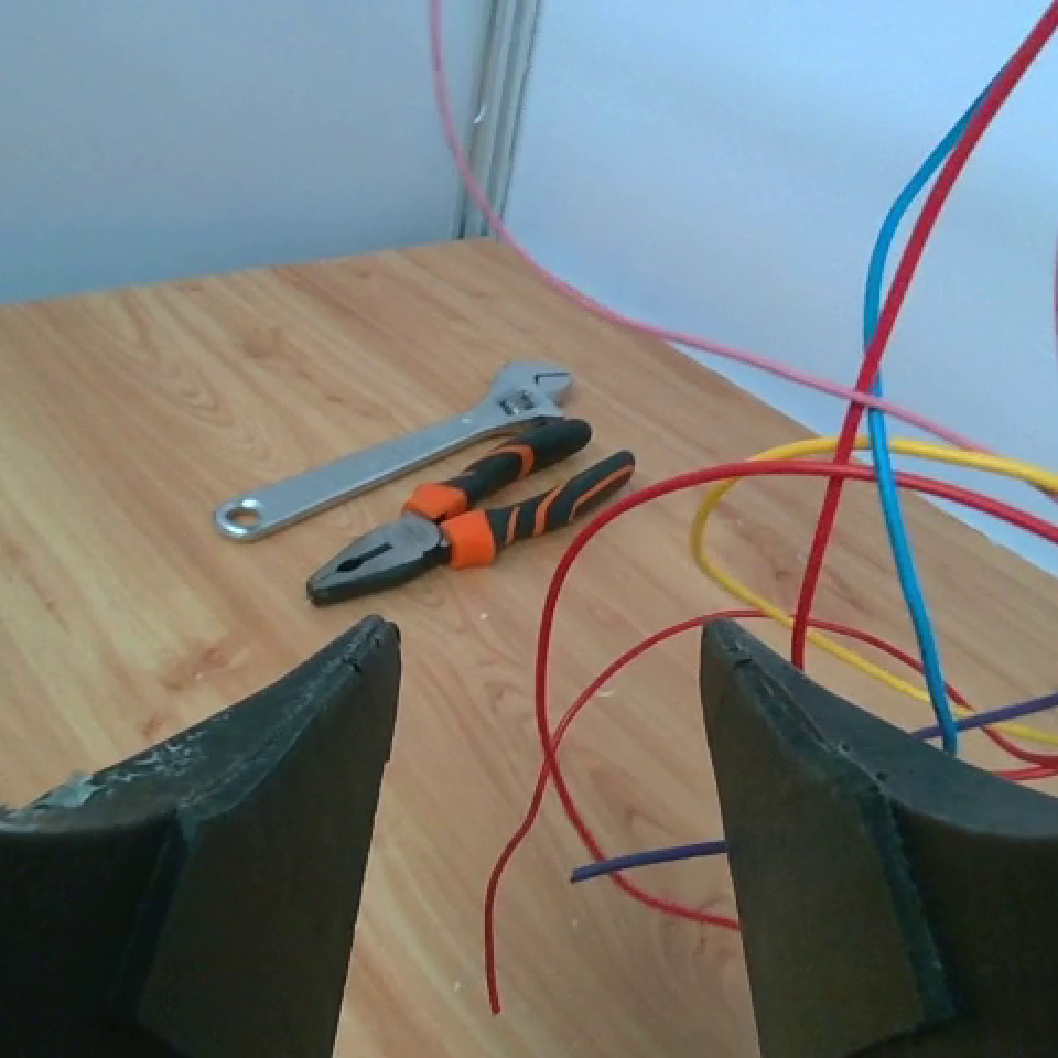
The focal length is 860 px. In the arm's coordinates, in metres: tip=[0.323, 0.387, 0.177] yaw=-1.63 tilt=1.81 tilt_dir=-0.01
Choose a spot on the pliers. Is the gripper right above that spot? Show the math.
Pliers: at (439, 530)
Where the gripper would land: (422, 1045)
Error right in the picture ≈ -0.021 m
Error up in the picture ≈ 0.212 m
Picture right, in the arm's axes = (cos(yaw), sin(yaw)) = (cos(-1.63), sin(-1.63)) = (-0.059, -0.998)
Picture up, in the arm's axes = (-sin(yaw), cos(yaw)) = (0.998, -0.059)
Move = error right × picture right + error up × picture up = -0.021 × (-0.059, -0.998) + 0.212 × (0.998, -0.059) = (0.213, 0.008) m
Goal = tip + move = (0.323, 0.387) + (0.213, 0.008) = (0.536, 0.395) m
Distance to move = √(0.213² + 0.008²) = 0.213 m
Lined up (within 0.02 m)? 0.213 ≥ 0.02, so no
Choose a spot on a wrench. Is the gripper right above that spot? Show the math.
Wrench: at (523, 395)
Where the gripper would land: (422, 1045)
Error right in the picture ≈ 0.014 m
Error up in the picture ≈ 0.356 m
Picture right, in the arm's axes = (cos(yaw), sin(yaw)) = (cos(-1.63), sin(-1.63)) = (-0.059, -0.998)
Picture up, in the arm's axes = (-sin(yaw), cos(yaw)) = (0.998, -0.059)
Move = error right × picture right + error up × picture up = 0.014 × (-0.059, -0.998) + 0.356 × (0.998, -0.059) = (0.354, -0.035) m
Goal = tip + move = (0.323, 0.387) + (0.354, -0.035) = (0.677, 0.352) m
Distance to move = √(0.354² + (-0.035)²) = 0.356 m
Lined up (within 0.02 m)? 0.356 ≥ 0.02, so no
